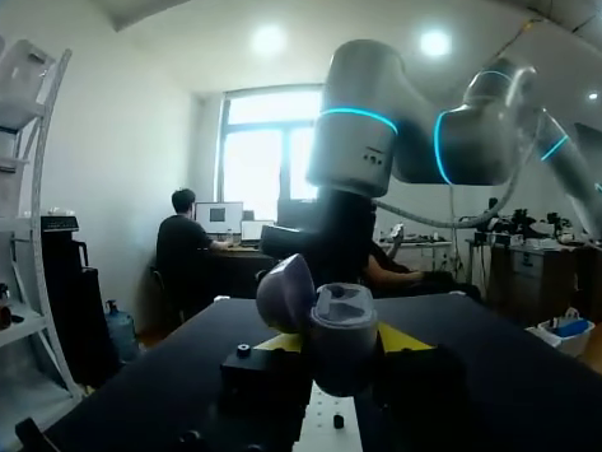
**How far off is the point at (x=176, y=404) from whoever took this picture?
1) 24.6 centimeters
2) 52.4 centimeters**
1

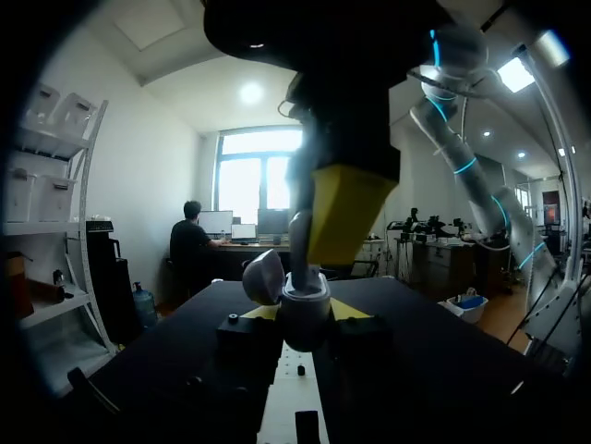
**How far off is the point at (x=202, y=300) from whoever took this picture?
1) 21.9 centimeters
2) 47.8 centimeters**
2

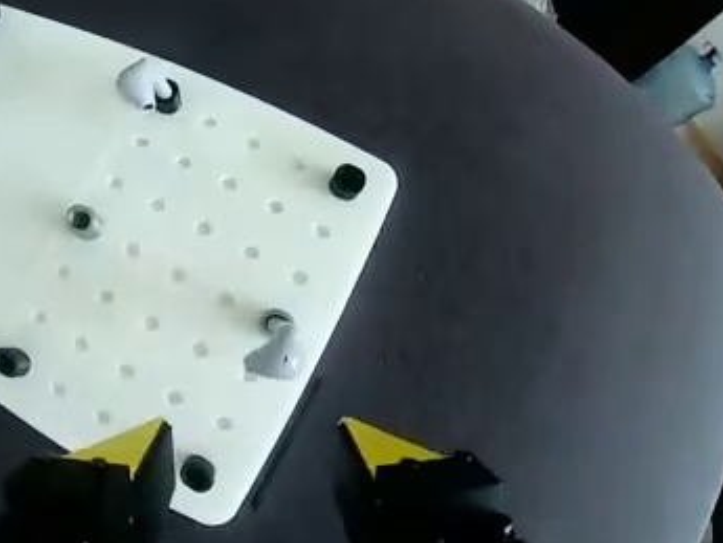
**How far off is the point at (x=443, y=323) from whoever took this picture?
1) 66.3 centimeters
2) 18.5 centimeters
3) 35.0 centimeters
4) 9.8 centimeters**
2

